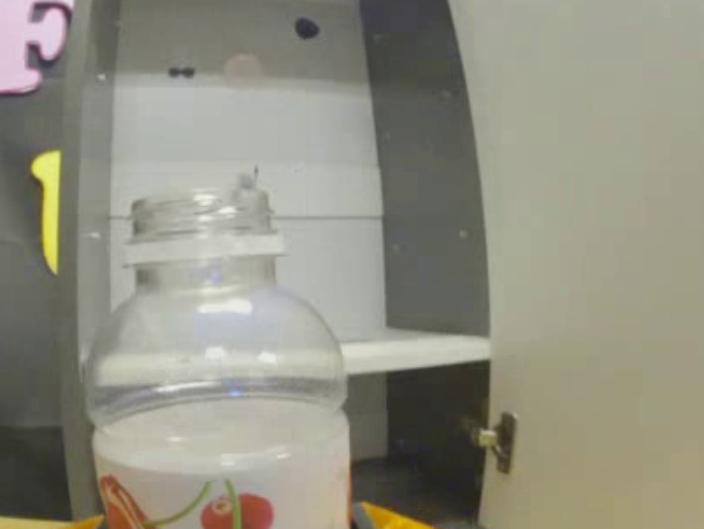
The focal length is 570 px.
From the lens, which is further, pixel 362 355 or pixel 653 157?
pixel 362 355

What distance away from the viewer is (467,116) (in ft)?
1.790

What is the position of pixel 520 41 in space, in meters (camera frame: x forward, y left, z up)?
(0.436, -0.155, 0.210)

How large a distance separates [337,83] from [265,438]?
0.751m

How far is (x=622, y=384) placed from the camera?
0.354m

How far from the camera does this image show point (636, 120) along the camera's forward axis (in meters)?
0.336

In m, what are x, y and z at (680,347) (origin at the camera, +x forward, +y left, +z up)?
(0.309, -0.211, -0.061)

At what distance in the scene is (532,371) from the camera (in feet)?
1.470

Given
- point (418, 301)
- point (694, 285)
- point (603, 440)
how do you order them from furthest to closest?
1. point (418, 301)
2. point (603, 440)
3. point (694, 285)

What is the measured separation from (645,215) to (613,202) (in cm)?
3.2

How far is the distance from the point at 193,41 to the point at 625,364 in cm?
68.9

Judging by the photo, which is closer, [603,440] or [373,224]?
[603,440]

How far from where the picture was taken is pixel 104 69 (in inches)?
20.44

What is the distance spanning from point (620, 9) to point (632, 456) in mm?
340

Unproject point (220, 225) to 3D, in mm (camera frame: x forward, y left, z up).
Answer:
(115, 27, 9)

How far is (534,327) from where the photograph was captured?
449 millimetres

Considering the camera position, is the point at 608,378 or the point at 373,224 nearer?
the point at 608,378

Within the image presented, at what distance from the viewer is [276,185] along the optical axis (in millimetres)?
730

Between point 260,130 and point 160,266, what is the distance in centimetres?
65.4

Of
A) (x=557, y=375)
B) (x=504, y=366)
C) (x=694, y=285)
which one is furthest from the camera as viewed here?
(x=504, y=366)

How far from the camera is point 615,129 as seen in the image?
0.355 m

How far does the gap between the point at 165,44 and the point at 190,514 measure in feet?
2.463

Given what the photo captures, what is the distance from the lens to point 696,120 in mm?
289
